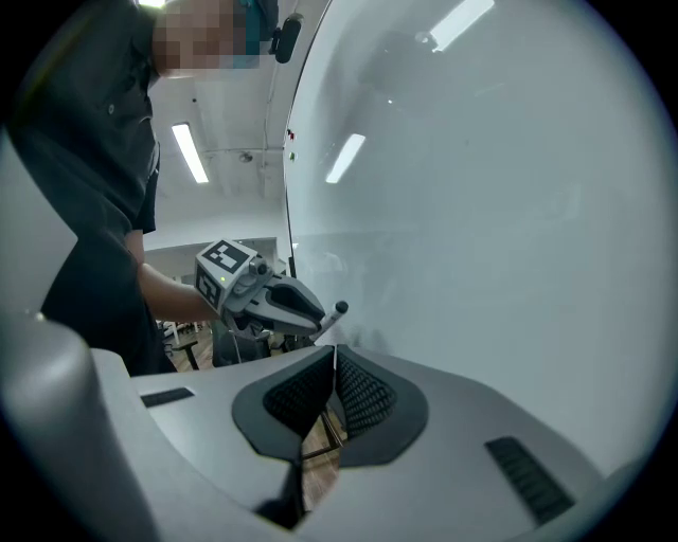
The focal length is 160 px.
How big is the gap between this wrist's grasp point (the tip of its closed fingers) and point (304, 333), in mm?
124

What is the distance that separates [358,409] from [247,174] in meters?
3.446

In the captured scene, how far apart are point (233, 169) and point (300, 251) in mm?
2957

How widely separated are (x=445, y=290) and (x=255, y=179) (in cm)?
353.6

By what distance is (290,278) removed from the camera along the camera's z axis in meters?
0.270

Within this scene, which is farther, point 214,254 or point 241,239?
point 241,239

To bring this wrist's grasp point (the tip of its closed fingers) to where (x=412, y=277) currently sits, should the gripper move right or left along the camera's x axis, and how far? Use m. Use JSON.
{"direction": "right", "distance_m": 0.065}

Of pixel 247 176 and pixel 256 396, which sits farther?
pixel 247 176

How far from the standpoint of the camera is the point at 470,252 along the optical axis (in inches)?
2.98

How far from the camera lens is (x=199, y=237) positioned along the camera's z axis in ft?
8.618

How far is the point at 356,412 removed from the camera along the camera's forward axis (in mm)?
77

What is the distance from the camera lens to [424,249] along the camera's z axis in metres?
0.106

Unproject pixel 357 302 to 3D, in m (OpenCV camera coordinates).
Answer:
(0.025, 0.043, 0.208)

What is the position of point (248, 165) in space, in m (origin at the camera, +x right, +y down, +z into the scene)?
(-1.557, -1.794, 2.260)

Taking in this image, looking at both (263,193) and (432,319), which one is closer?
(432,319)

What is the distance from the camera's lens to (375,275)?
16.5 centimetres

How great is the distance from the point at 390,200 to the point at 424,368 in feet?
0.417

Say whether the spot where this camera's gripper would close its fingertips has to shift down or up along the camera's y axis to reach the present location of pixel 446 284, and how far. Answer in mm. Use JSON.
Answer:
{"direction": "up", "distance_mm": 43}

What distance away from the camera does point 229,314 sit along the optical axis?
0.668ft

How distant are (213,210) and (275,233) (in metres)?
1.468

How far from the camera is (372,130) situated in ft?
0.423

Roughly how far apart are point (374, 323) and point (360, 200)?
0.141 metres

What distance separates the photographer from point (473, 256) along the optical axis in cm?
7.5

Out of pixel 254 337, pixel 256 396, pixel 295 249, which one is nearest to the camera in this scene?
pixel 256 396

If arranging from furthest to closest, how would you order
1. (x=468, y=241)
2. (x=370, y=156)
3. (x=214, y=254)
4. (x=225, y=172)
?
1. (x=225, y=172)
2. (x=214, y=254)
3. (x=370, y=156)
4. (x=468, y=241)

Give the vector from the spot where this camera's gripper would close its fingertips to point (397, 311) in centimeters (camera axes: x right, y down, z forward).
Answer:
(6.1, -1.4, 3.3)

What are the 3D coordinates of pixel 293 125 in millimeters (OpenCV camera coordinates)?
(-159, -512, 442)
